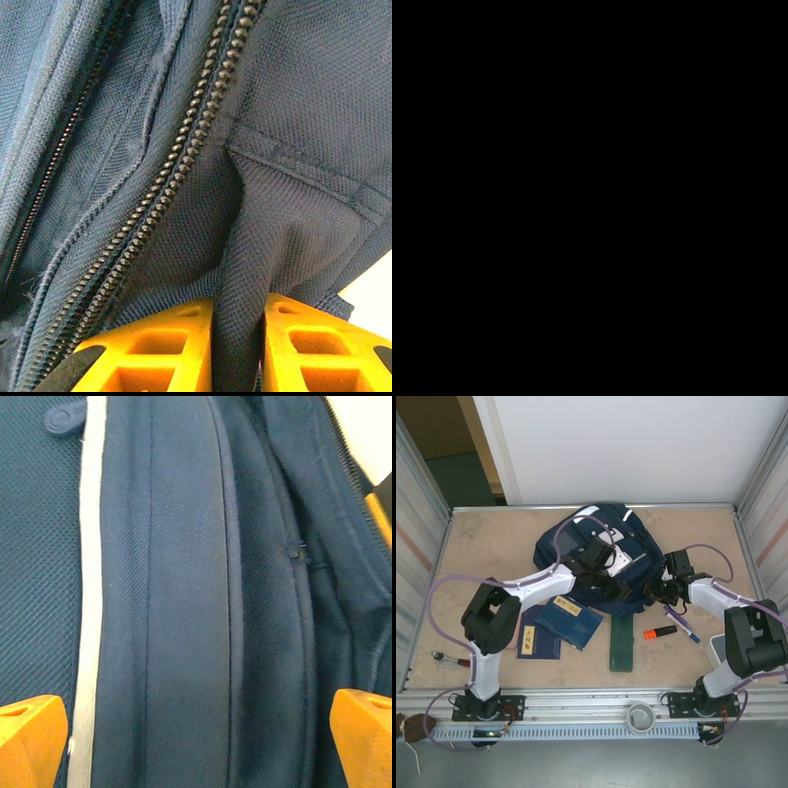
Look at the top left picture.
**Are the gripper and the black zipper at [182, 164] aligned to within 1.1 inches?**
No

**how far till the fingertips are even with the black zipper at [182, 164]
Measure in inches. Just the number.**
0.4

